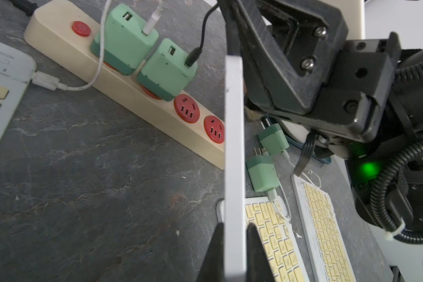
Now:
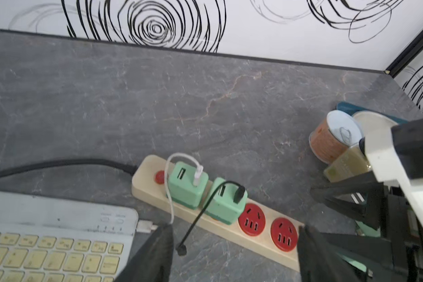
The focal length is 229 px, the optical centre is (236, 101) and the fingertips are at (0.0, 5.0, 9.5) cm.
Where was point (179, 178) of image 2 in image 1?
[126, 19]
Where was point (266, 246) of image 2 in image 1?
[199, 134]
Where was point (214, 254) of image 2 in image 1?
[139, 136]
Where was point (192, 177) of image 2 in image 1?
[143, 22]
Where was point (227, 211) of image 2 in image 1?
[175, 74]
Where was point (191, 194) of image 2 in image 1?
[138, 42]
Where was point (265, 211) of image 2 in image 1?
[199, 106]
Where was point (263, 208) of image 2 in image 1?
[198, 104]
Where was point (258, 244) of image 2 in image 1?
[192, 130]
